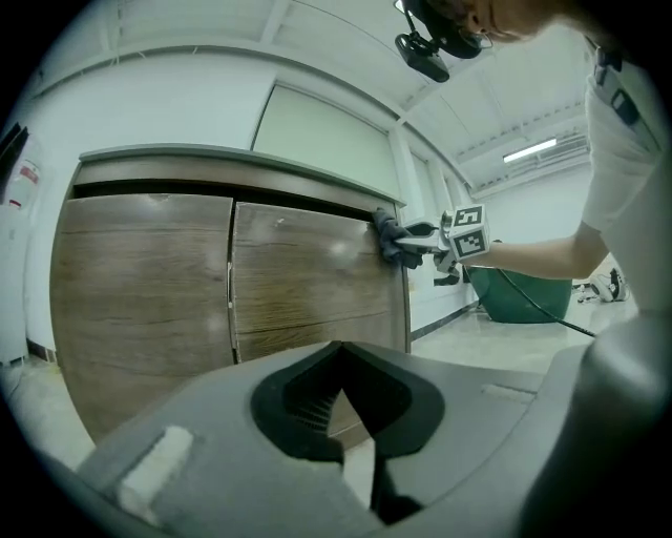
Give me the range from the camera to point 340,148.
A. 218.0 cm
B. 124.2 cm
B
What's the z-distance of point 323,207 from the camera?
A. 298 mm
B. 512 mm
A
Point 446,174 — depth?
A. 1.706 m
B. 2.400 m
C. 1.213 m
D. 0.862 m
B
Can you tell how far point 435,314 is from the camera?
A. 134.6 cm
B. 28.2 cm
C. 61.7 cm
A
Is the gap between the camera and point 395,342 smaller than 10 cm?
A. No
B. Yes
A
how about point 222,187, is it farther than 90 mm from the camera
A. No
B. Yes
B
